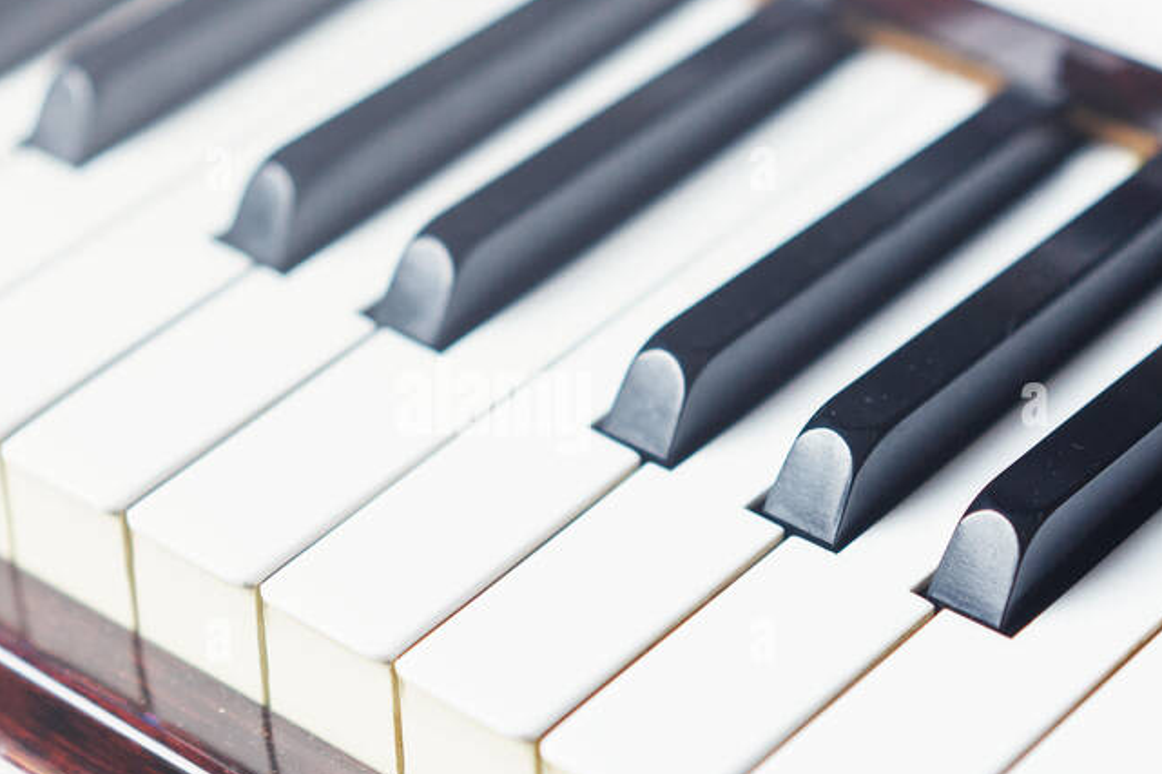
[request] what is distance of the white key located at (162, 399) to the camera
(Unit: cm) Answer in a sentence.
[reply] The white key located at (162, 399) appears at a camera distance of 51.6 centimetres.
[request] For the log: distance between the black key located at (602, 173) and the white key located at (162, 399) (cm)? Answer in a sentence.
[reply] As the crow flies, the black key located at (602, 173) to the white key located at (162, 399) is 6.9 centimetres.
